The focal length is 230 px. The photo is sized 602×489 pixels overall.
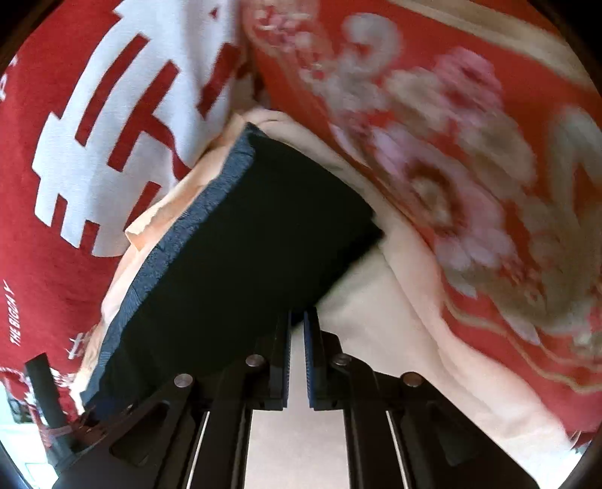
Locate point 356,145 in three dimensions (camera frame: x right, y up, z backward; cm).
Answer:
(2.7, 5.0, -9.5)

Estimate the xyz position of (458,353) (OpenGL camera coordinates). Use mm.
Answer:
(80, -49, -86)

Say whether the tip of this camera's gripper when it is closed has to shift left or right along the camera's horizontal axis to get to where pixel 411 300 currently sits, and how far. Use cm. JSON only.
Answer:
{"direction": "right", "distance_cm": 6.1}

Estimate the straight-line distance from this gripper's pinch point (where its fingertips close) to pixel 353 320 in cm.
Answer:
3.5

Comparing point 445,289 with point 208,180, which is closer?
point 445,289

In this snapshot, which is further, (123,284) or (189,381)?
(123,284)

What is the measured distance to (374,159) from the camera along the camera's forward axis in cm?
8.8

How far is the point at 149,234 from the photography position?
0.24m

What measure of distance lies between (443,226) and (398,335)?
0.254 feet

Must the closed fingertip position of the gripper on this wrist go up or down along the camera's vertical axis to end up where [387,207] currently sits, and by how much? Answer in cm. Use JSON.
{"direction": "up", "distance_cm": 6.6}

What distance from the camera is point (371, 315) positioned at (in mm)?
131

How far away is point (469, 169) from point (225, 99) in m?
0.22

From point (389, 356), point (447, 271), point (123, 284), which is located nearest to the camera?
point (447, 271)

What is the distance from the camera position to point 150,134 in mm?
176

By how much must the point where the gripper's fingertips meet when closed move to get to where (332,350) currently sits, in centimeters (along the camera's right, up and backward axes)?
(1.3, -0.2, 4.3)

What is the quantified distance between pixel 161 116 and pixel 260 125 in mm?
102

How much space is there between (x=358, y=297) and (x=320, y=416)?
0.09 metres

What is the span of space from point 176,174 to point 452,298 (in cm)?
26.7

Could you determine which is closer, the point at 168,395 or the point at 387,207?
the point at 168,395

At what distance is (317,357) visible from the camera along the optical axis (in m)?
0.08

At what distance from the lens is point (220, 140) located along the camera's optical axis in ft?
0.72

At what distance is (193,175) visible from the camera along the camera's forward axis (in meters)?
0.23

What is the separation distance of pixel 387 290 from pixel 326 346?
61 mm

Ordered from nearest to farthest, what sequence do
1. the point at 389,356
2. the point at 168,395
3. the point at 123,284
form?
the point at 168,395, the point at 389,356, the point at 123,284

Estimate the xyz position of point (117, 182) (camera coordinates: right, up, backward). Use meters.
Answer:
(-0.198, 0.081, -0.190)

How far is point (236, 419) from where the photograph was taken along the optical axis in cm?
4.9

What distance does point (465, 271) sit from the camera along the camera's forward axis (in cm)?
6.8
